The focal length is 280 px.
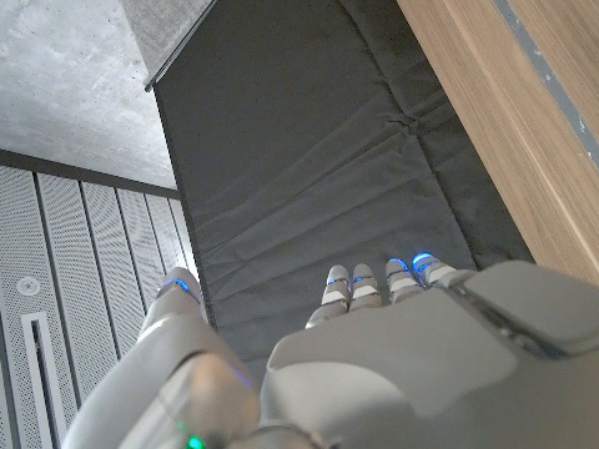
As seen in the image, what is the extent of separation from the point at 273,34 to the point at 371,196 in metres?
0.550

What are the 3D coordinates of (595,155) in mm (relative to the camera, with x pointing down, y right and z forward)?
(-54, 255, 254)

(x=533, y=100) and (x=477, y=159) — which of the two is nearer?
(x=533, y=100)

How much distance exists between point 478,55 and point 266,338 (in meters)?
0.740

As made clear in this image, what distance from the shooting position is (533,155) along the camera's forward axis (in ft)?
1.136

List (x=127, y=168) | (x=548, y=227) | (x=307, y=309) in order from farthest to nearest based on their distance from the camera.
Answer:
(x=127, y=168)
(x=307, y=309)
(x=548, y=227)

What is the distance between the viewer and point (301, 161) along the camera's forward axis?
78.6 cm

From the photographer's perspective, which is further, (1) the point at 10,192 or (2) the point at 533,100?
(1) the point at 10,192

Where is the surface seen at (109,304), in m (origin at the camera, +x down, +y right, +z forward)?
(0.361, -0.928, 1.289)

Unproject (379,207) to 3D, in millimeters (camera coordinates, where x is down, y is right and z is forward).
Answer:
(-36, 193, 682)

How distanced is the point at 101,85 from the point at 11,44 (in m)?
0.266

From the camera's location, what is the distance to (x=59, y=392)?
997 millimetres

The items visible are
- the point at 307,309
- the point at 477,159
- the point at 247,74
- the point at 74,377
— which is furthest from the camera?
the point at 74,377

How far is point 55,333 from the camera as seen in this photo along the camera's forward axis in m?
1.064

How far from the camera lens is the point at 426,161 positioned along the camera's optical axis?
63.3cm

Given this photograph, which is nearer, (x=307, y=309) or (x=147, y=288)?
(x=307, y=309)

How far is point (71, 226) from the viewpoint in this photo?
128.6cm

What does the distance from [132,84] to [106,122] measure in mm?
246

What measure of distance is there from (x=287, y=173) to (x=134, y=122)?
97.6cm

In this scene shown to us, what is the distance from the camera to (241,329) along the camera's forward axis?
83.9cm

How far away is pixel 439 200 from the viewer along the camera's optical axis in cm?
61.8

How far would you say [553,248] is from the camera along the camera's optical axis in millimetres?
392

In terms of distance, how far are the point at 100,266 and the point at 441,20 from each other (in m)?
1.573
